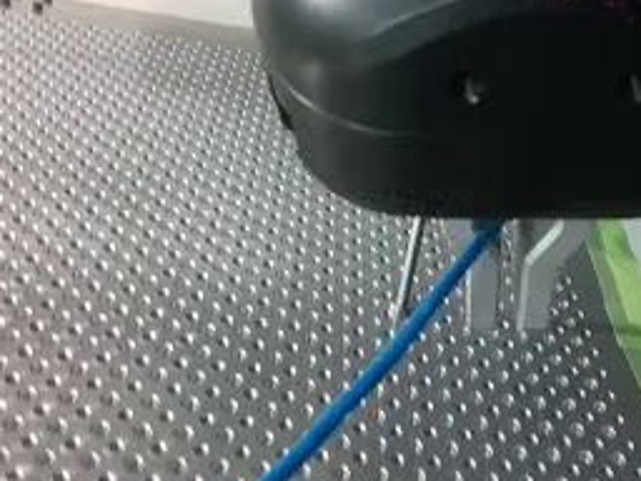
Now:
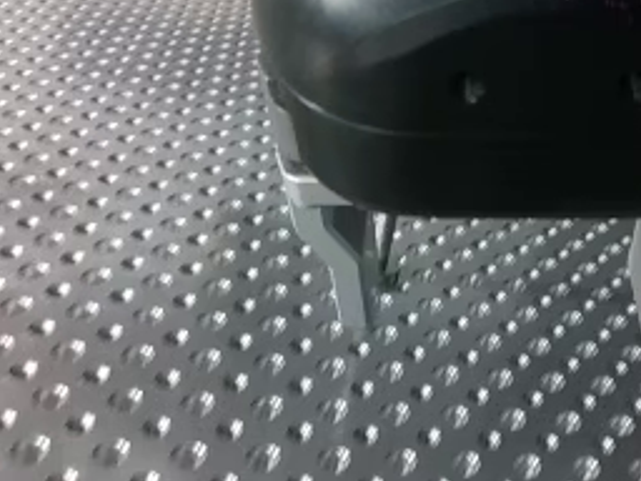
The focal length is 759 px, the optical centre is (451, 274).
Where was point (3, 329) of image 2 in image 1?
[203, 341]
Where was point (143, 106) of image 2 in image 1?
[256, 184]
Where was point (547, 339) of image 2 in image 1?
[501, 350]
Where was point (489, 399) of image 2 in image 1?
[461, 386]
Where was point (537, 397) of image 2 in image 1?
[489, 385]
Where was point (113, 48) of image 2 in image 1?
[231, 135]
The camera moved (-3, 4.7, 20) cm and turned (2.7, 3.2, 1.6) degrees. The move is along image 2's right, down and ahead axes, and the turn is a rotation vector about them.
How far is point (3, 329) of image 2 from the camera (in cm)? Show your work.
Match in image 1: (203, 341)
Lens distortion: small
Without the rotation = (203, 341) rotated by (-2.7, -3.2, -1.6) degrees = (156, 387)
Shift in x = 156 − 3 = 153 px
Pixels from centre = 156 − 451 = -295 px
Depth = (focal length × move right − pixels from centre × move ahead) / shift = (759 × (-3) − (-295) × 20) / 153 = (-2277 − (-5900)) / 153 = 3623 / 153 = 23.7 cm
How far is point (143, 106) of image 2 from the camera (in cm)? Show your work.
Match in image 1: (256, 184)
Lens distortion: small
Without the rotation = (256, 184) rotated by (-2.7, -3.2, -1.6) degrees = (209, 225)
Shift in y = 225 − 106 = 119 px
Pixels from centre = 225 − 274 = -49 px
Depth = (focal length × move down − pixels from centre × move ahead) / shift = (759 × 4.7 − (-49) × 20) / 119 = (3567.3 − (-980)) / 119 = 4547.3 / 119 = 38.2 cm
